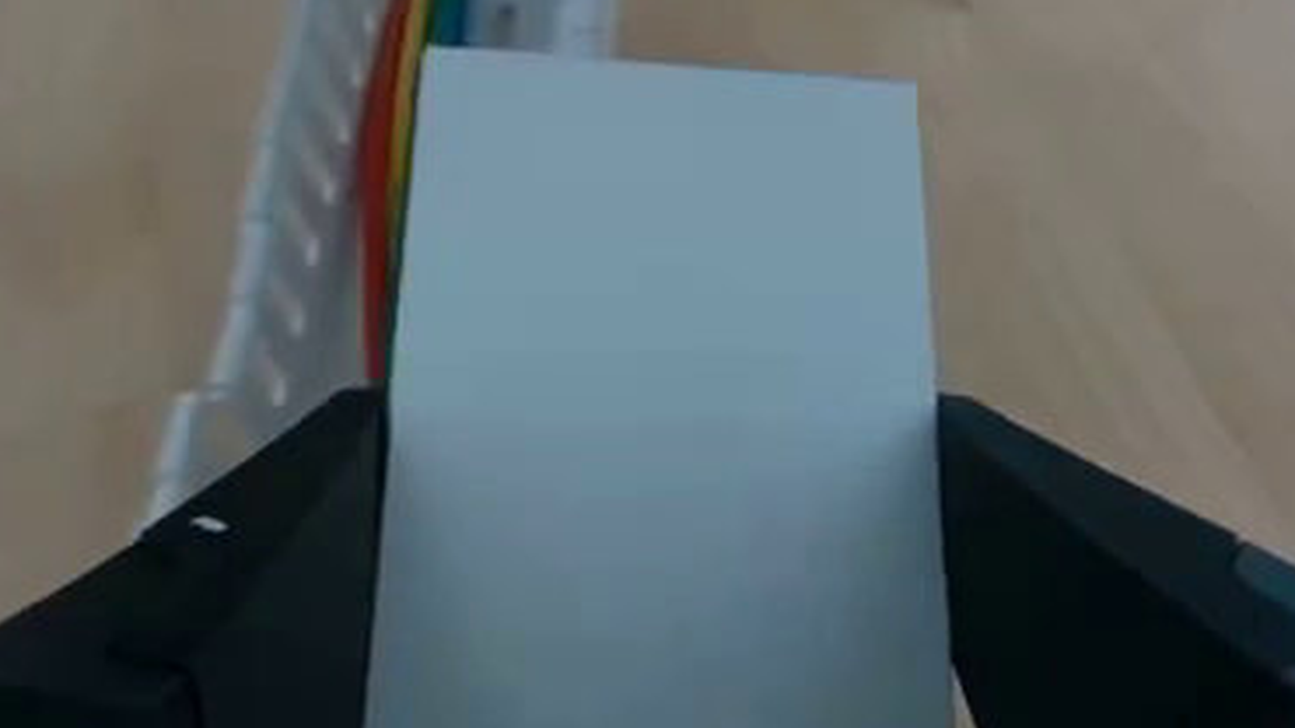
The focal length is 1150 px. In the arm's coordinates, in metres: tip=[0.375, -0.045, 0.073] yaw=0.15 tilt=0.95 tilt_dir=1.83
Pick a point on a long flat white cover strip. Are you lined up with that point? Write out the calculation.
Long flat white cover strip: at (652, 323)
Spot straight below the gripper: (644, 449)
Offset right in the image ~ 0.001 m
Offset up in the image ~ 0.009 m
Image right, in the arm's axes = (cos(yaw), sin(yaw)) = (cos(0.15), sin(0.15)) = (0.989, 0.149)
Image up, in the arm's axes = (-sin(yaw), cos(yaw)) = (-0.149, 0.989)
Move = offset right * image right + offset up * image up = 0.001 * (0.989, 0.149) + 0.009 * (-0.149, 0.989) = (0.000, 0.009) m
Goal = tip + move = (0.375, -0.045) + (0.000, 0.009) = (0.375, -0.036) m
Length of the move = sqrt(0.000**2 + 0.009**2) = 0.009 m
Lined up (within 0.02 m)? 0.009 < 0.02, so yes
